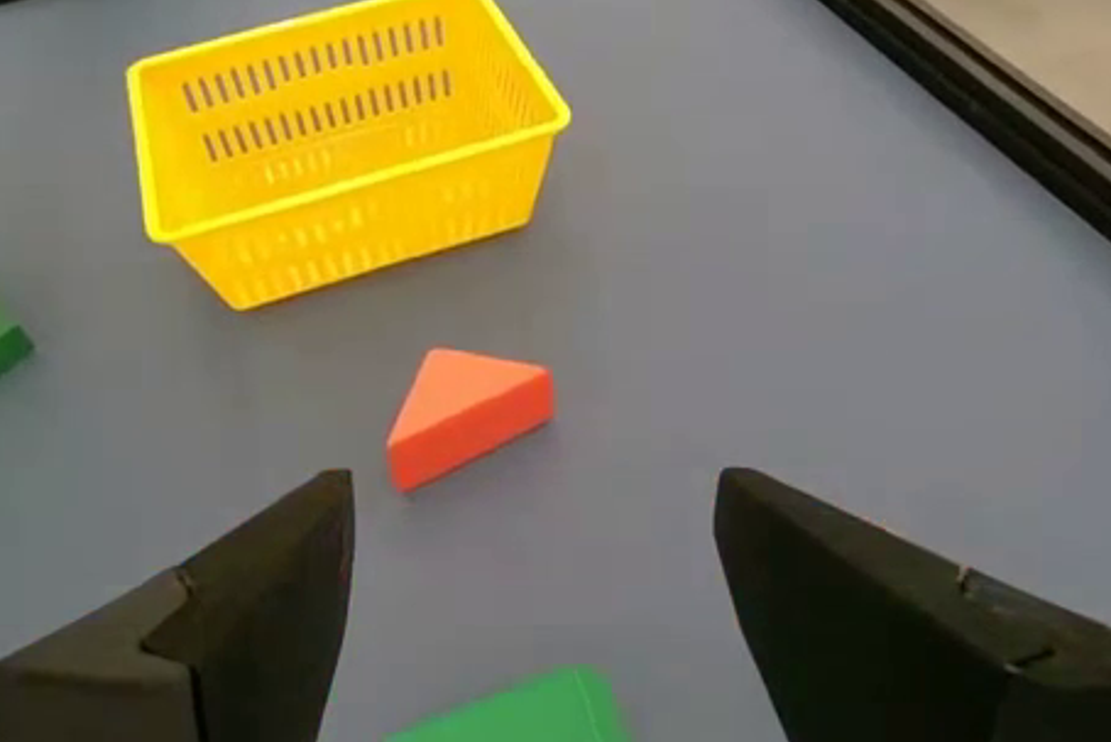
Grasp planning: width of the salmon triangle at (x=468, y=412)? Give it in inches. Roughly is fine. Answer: 2
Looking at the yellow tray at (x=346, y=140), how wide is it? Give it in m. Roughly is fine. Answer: 0.15
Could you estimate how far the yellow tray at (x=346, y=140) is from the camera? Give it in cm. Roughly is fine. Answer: 36
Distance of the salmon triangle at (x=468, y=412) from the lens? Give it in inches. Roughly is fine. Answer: 10
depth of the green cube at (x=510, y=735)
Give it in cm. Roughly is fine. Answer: 20
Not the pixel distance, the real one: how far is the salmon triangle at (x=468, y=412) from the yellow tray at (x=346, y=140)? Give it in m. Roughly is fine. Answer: 0.17
